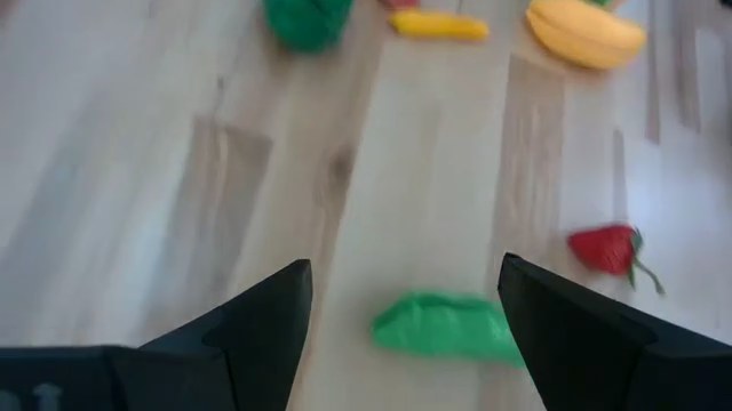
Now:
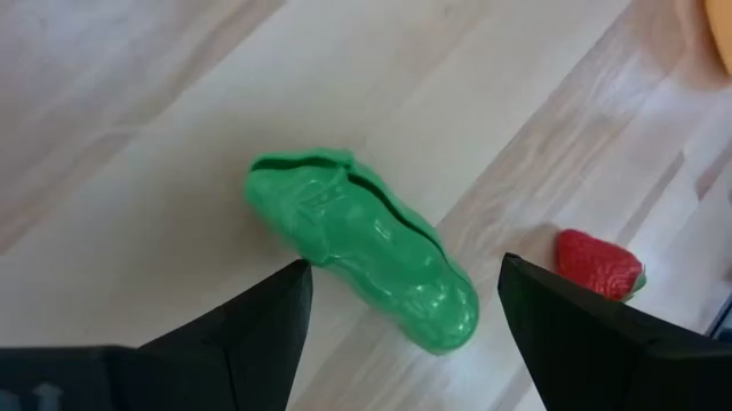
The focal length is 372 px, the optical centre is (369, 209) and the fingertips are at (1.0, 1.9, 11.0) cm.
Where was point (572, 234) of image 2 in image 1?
[577, 235]
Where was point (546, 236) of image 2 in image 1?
[561, 244]
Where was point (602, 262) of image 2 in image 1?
[605, 243]
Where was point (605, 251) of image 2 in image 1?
[602, 233]
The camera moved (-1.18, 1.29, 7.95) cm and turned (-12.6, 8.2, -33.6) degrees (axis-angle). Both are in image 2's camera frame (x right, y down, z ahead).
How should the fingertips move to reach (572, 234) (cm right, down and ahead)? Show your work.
Match in image 1: (577, 235)
Lens distortion: small
Without the rotation = (577, 235) rotated by (12.6, -8.2, 33.6) degrees = (489, 246)
Shift in x = 489 - 572 = -83 px
Pixels from centre = 489 - 369 = 120 px
Depth = (focal length * move right - pixels from centre * move ahead) / shift = (372 * (-1.18) - 120 * 7.95) / (-83) = (-438.96 - 954) / (-83) = -1392.96 / (-83) = 16.8 cm
Right of the camera = (x - centre x) * depth / focal length = (572 - 369) * 16.8 / 372 = 9.2 cm
Down from the camera = (y - centre y) * depth / focal length = (234 - 209) * 16.8 / 372 = 1.1 cm
Offset = (right, down, depth) - fingertips = (9.2, 1.1, 16.8) - (1.0, 1.9, 11.0) = (8.2, -0.8, 5.8) cm
Would closing now pinch that exact spot? no
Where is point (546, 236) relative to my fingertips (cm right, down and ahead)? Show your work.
Match in image 1: (561, 244)
Lens distortion: small
Without the rotation = (561, 244) rotated by (12.6, -8.2, 33.6) degrees = (472, 245)
Shift in x = 472 - 546 = -74 px
Pixels from centre = 472 - 369 = 103 px
Depth = (focal length * move right - pixels from centre * move ahead) / shift = (372 * (-1.18) - 103 * 7.95) / (-74) = (-438.96 - 818.85) / (-74) = -1257.81 / (-74) = 17.0 cm
Right of the camera = (x - centre x) * depth / focal length = (546 - 369) * 17.0 / 372 = 8.1 cm
Down from the camera = (y - centre y) * depth / focal length = (236 - 209) * 17.0 / 372 = 1.2 cm
Offset = (right, down, depth) - fingertips = (8.1, 1.2, 17.0) - (1.0, 1.9, 11.0) = (7.1, -0.7, 6.0) cm
Would closing now pinch that exact spot? no
